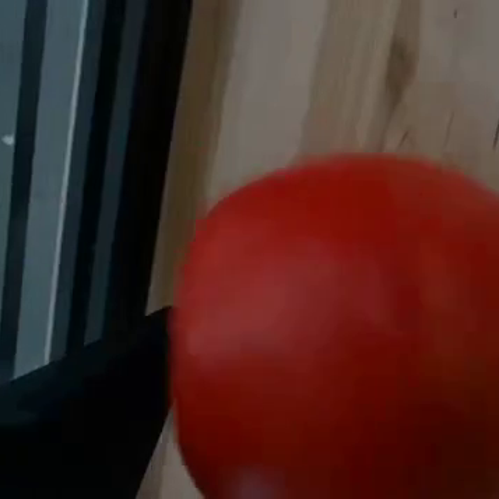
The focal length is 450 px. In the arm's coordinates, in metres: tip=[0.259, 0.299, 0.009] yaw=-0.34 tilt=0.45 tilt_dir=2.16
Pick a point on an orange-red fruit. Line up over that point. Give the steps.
Orange-red fruit: pixel (380, 340)
Going straight down, the gripper lands at: (353, 329)
Gap right in the picture ≈ 0.016 m
Gap up in the picture ≈ 0.011 m (measured in the arm's xy plane; from this camera angle, the point appears below the landing spot)
Picture right, in the arm's axes = (cos(yaw), sin(yaw)) = (cos(-0.34), sin(-0.34)) = (0.943, -0.333)
Picture up, in the arm's axes = (-sin(yaw), cos(yaw)) = (0.333, 0.943)
Move = gap right × picture right + gap up × picture up = 0.016 × (0.943, -0.333) + 0.011 × (0.333, 0.943) = (0.019, 0.005) m
Goal = tip + move = (0.259, 0.299) + (0.019, 0.005) = (0.278, 0.304) m
Distance to move = √(0.019² + 0.005²) = 0.01965 m
Lined up before moving (within 0.02 m)? 0.01965 < 0.02, so yes
